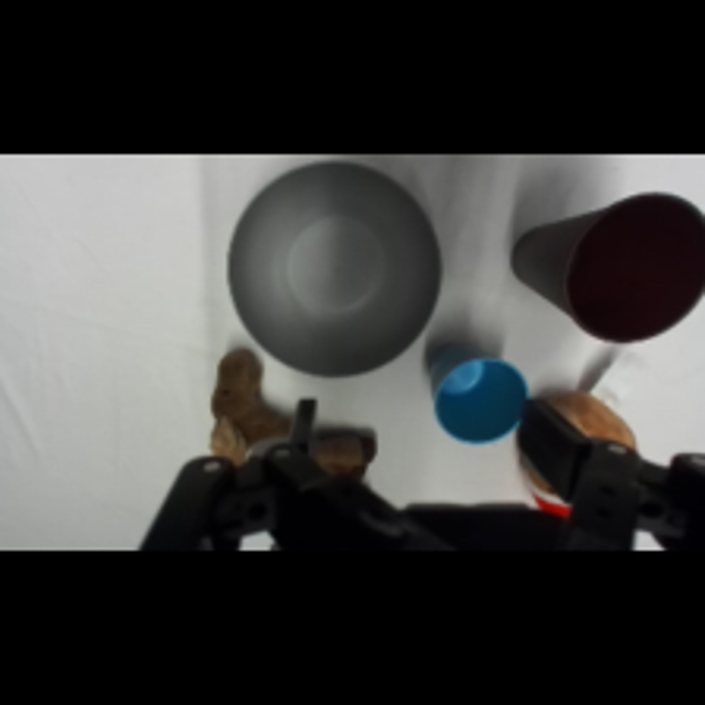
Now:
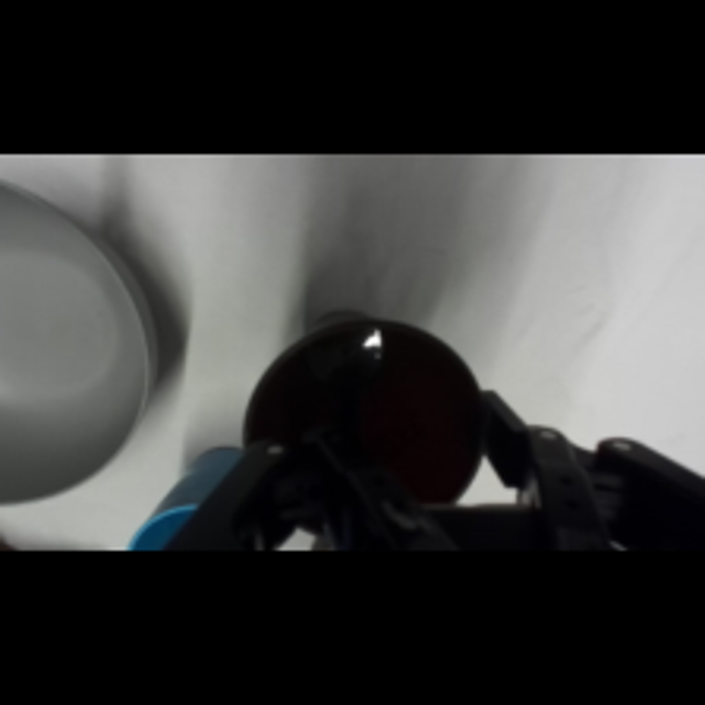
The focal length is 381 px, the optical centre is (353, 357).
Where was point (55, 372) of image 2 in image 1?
[346, 298]
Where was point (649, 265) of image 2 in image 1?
out of view
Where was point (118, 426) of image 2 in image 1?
[405, 321]
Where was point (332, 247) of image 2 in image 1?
[531, 179]
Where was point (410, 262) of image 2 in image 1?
[591, 180]
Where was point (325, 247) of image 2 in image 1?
[527, 179]
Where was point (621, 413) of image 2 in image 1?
out of view
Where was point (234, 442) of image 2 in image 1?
[461, 336]
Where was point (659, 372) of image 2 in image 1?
out of view
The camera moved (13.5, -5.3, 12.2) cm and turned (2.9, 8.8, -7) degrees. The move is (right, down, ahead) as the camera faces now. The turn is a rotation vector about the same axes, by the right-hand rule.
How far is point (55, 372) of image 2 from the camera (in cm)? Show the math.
Match in image 1: (346, 298)
Lens distortion: small
With the camera's turn undone = (346, 298) rotated by (-2.9, -8.8, 7) degrees = (293, 313)
Parallax in x = 293 − 55 = 238 px
Pixels from centre = 293 − 353 = -60 px
Depth = (focal length × move right − pixels from centre × move ahead) ÷ parallax = (381 × 13.5 − (-60) × 12.2) ÷ 238 = (5143.5 − (-732)) ÷ 238 = 5875.5 ÷ 238 = 24.7 cm
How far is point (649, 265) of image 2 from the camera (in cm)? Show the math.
Match in image 1: out of view, so can't triangulate
Depth by eye ≈ 27.0 cm
